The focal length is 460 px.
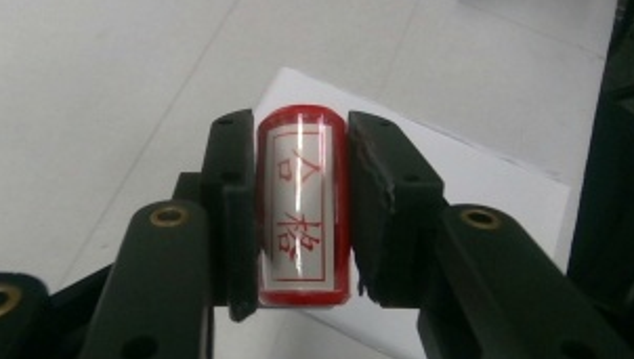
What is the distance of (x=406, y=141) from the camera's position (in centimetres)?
10.1

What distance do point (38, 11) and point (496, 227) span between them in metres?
0.25

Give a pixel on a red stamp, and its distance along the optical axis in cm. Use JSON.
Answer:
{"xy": [303, 204], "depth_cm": 10.3}

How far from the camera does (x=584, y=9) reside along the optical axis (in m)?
0.29

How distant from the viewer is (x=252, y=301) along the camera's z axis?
91 mm

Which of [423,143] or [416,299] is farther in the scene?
[423,143]

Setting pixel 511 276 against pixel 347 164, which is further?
pixel 347 164

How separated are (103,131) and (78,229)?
0.05 meters

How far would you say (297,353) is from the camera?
0.18 m

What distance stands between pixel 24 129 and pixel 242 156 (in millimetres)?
166

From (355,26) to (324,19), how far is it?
18mm

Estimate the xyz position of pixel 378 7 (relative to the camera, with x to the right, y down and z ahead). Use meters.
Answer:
(0.034, -0.097, 0.264)

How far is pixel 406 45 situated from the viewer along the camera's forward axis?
256 mm

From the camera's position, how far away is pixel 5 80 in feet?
0.69

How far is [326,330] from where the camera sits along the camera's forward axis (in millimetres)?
189

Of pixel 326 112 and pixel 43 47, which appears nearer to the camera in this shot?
pixel 326 112

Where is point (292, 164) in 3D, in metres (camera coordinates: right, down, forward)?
(-0.006, -0.003, 0.104)

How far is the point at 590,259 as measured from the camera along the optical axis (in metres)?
0.35
